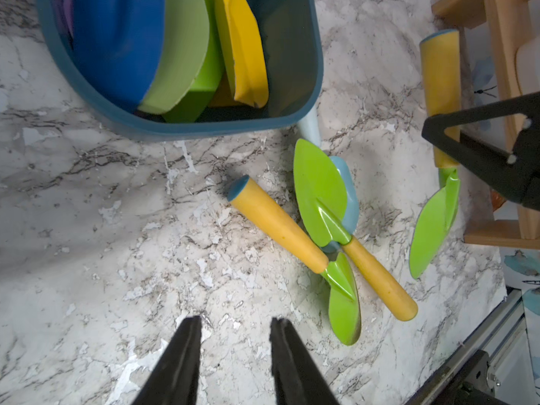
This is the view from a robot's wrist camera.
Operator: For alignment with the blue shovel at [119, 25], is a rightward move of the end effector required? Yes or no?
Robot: no
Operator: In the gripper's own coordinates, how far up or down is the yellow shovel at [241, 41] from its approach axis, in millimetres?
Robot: 93 mm up
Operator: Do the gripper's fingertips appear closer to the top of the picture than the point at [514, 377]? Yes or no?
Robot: yes
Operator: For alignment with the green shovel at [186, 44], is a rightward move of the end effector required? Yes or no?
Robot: no
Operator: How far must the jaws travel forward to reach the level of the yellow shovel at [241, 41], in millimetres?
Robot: 162 mm
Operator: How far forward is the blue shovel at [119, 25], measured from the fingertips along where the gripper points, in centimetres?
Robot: 10.3 cm
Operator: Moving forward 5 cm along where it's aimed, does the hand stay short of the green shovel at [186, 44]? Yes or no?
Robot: yes
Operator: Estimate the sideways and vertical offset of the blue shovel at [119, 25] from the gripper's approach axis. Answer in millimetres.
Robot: 64 mm left, then 99 mm up
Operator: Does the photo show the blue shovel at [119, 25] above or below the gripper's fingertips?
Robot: above
